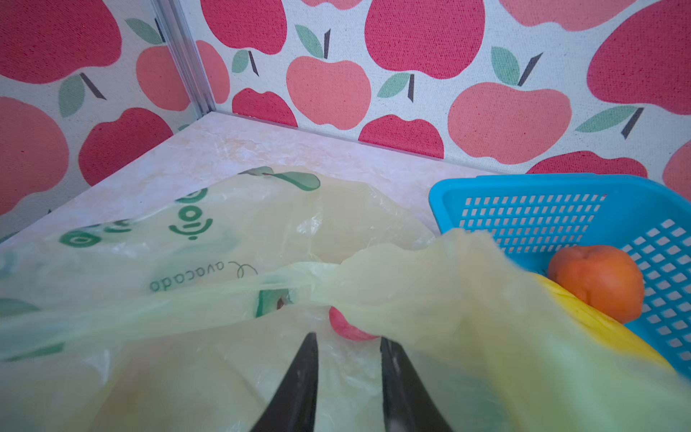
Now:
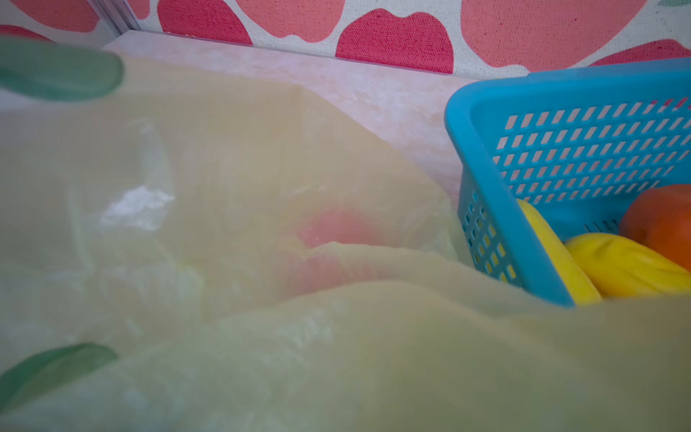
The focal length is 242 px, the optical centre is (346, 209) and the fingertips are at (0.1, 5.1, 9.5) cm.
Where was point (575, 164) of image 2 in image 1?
[514, 229]
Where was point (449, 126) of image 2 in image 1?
[430, 202]
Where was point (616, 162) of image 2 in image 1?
[541, 229]
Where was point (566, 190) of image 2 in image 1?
[513, 246]
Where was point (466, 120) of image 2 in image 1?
[439, 200]
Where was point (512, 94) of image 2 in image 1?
[467, 187]
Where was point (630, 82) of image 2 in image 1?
[542, 184]
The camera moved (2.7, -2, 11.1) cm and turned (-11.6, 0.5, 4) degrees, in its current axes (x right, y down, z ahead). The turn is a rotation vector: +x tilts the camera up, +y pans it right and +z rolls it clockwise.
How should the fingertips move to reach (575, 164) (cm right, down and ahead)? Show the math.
Match in image 1: (514, 229)
Lens distortion: small
Without the rotation = (514, 229) rotated by (11.6, -0.5, -4) degrees = (512, 168)
Parallax in x = 512 - 575 = -63 px
Pixels from centre = 512 - 346 = 166 px
Depth = (focal length * move right - pixels from centre * move ahead) / parallax = (242 * 2.7 - 166 * 11.1) / (-63) = (653.4 - 1842.6) / (-63) = -1189.2 / (-63) = 18.9 cm
Right of the camera ≈ 18.0 cm
Down from the camera ≈ -3.3 cm
Offset = (right, down, depth) - fingertips = (18.0, -3.3, 18.9) - (0.1, 5.1, 9.5) = (17.9, -8.4, 9.4) cm
If I closed now, would that point be between the fingertips? no
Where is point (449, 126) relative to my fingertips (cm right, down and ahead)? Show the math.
Match in image 1: (430, 202)
Lens distortion: small, but non-square pixels can throw off triangulation
Estimated depth ≈ 14.0 cm
Right of the camera ≈ 6.0 cm
Down from the camera ≈ -4.5 cm
Offset = (right, down, depth) - fingertips = (6.0, -4.5, 14.0) - (0.1, 5.1, 9.5) = (5.9, -9.6, 4.5) cm
If I closed now, would that point be between the fingertips? no
